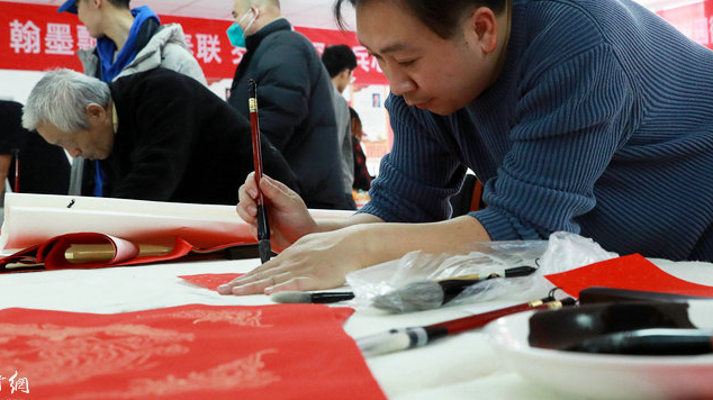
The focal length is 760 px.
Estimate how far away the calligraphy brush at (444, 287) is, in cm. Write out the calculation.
Edges: (374, 299), (532, 274)
Real span parallel to the image plane ≈ 15.7 cm
Span in pixels = √((532 − 374)² + (299 − 274)²) = 160 px
Depth = focal length × real span ÷ span in pixels = 760 × 15.7 ÷ 160 = 74.6 cm
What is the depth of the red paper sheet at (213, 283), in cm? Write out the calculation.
Edges: (178, 276), (239, 275)
Real span parallel to the image plane ≈ 8.7 cm
Span in pixels = √((239 − 178)² + (276 − 275)²) = 61 px
Depth = focal length × real span ÷ span in pixels = 760 × 8.7 ÷ 61 = 108.4 cm
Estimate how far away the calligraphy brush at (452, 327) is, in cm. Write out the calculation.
Edges: (358, 349), (575, 303)
Real span parallel to the image plane ≈ 16.9 cm
Span in pixels = √((575 − 358)² + (349 − 303)²) = 222 px
Depth = focal length × real span ÷ span in pixels = 760 × 16.9 ÷ 222 = 57.9 cm
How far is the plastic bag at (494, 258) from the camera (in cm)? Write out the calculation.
Edges: (352, 292), (617, 254)
Real span parallel to the image plane ≈ 30.2 cm
Span in pixels = √((617 − 352)² + (292 − 254)²) = 268 px
Depth = focal length × real span ÷ span in pixels = 760 × 30.2 ÷ 268 = 85.6 cm
